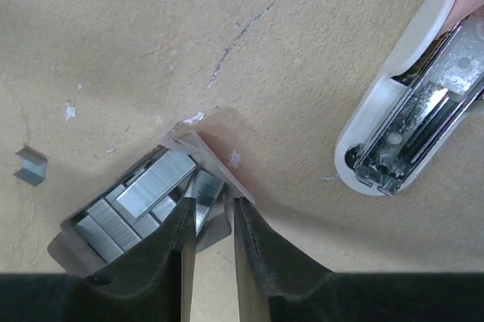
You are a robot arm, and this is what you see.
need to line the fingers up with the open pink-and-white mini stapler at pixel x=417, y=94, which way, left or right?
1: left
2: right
2: right
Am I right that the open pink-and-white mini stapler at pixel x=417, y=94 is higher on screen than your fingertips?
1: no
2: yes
2: yes
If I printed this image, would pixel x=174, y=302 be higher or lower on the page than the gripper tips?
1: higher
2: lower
2: lower
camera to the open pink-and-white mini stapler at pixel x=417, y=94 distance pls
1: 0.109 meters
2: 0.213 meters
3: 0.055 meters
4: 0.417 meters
1: 0.109 meters
